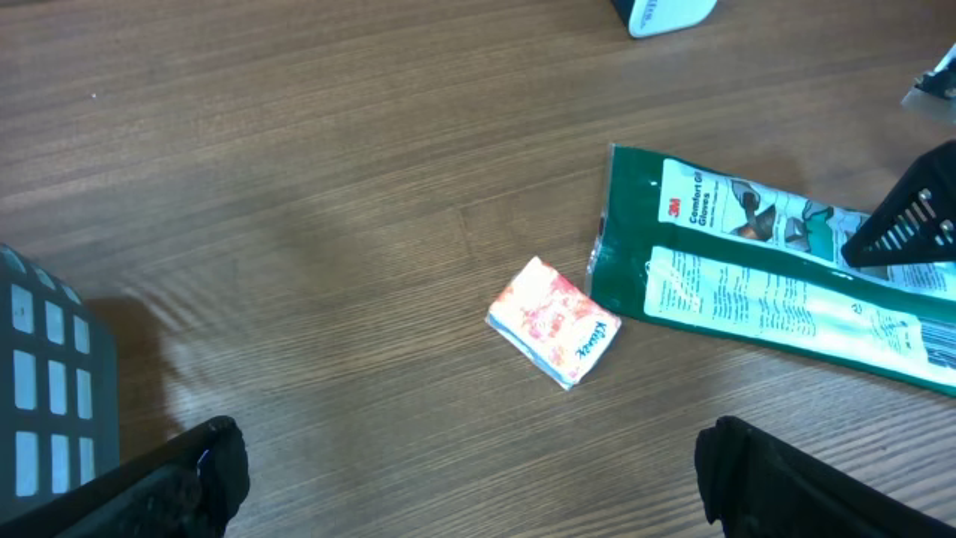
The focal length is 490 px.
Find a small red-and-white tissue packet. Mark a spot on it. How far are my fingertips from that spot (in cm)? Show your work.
Where the fingertips would meet: at (474, 442), depth ≈ 9.5 cm
Small red-and-white tissue packet: at (545, 316), depth ≈ 31.3 cm
Forward = object depth - fingertip depth = 31.3 - 9.5 = 21.8 cm
Right of the fingertips ≈ 4.4 cm
Down from the fingertips ≈ -0.4 cm
Distance = √(forward² + right² + down²) = √(21.8² + 4.4² + (-0.4)²) = 22.2 cm
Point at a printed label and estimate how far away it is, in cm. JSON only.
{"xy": [725, 206], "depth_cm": 37.3}
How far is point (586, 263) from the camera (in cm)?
35.7
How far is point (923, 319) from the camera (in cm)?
34.7
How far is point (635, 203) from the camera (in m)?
0.370
